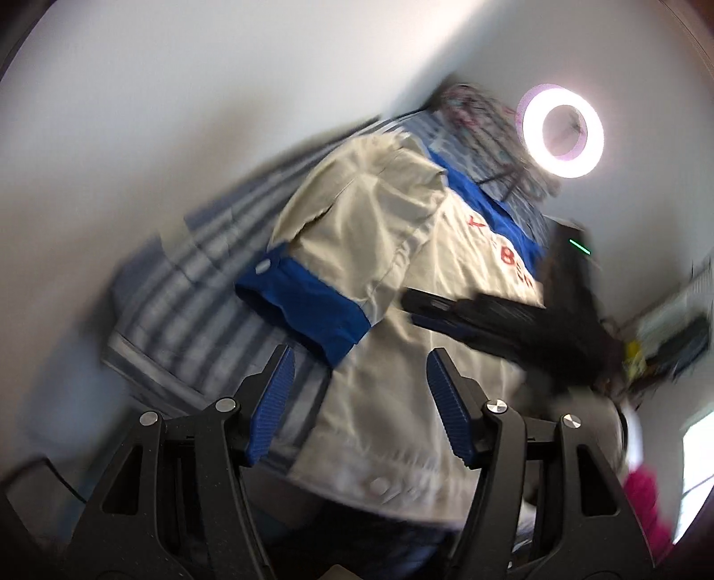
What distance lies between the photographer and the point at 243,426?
0.071 metres

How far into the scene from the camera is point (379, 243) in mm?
303

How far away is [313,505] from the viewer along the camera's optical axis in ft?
0.500

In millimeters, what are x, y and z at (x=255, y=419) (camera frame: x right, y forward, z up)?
(-31, 74, -42)

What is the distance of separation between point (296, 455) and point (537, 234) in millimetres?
1198

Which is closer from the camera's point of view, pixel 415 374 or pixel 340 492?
pixel 340 492

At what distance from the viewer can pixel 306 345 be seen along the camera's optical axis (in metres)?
0.221

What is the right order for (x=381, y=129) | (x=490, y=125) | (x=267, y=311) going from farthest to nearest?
(x=490, y=125), (x=381, y=129), (x=267, y=311)

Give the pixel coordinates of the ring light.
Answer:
[561, 132]

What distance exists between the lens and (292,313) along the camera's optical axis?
0.218m

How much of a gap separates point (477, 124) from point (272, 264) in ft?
4.137

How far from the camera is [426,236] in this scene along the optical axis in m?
0.357

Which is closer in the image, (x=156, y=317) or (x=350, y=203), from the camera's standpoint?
(x=156, y=317)

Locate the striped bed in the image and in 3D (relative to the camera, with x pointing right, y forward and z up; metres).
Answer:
(188,286), at (-0.137, 0.195, -0.002)

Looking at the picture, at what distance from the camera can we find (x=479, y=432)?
0.067 metres

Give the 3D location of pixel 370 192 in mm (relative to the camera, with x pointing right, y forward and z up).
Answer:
(19, 359, 123)

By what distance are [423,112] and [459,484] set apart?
124.3 centimetres

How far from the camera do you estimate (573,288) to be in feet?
0.346
